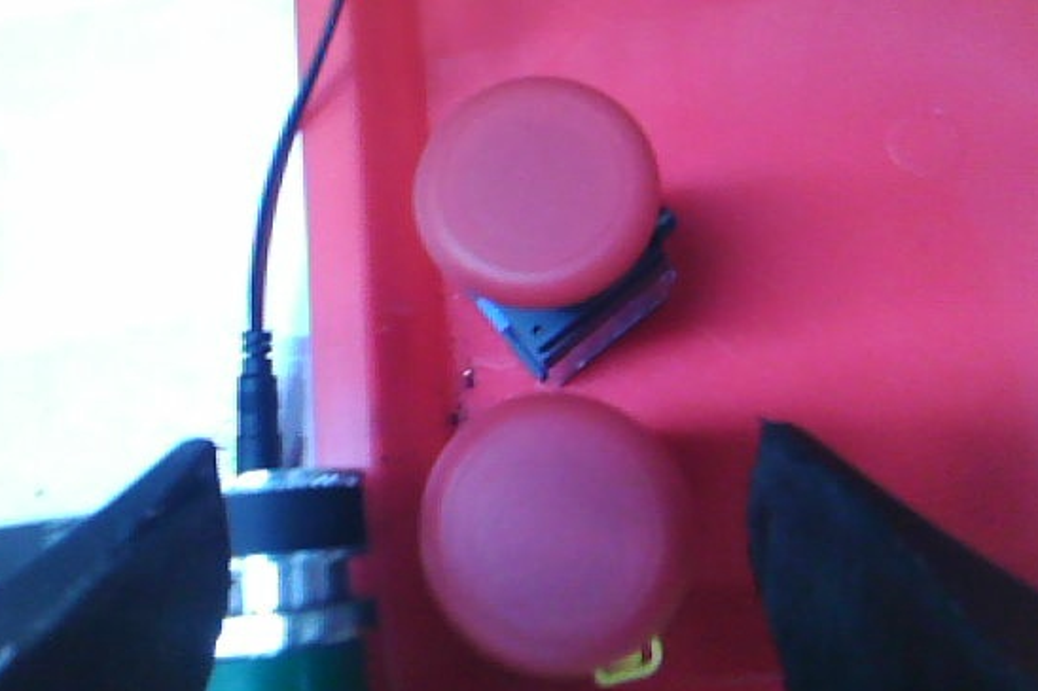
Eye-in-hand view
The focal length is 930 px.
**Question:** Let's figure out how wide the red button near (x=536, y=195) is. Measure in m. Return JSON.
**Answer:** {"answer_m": 0.038}

